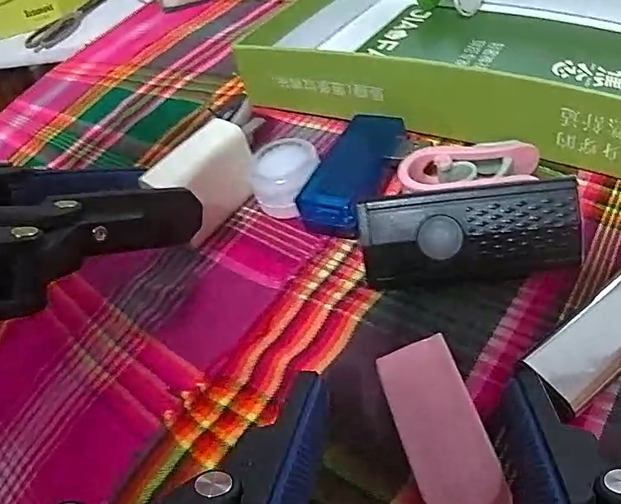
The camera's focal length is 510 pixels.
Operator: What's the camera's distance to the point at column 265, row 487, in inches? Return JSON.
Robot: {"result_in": 3.1}
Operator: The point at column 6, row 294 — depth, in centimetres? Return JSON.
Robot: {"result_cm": 9.8}
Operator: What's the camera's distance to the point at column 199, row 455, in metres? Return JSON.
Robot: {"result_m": 0.134}
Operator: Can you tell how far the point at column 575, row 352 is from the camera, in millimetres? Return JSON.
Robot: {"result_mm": 114}
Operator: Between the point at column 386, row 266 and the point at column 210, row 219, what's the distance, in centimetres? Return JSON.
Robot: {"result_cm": 7.6}
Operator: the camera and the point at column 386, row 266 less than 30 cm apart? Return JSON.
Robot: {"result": true}
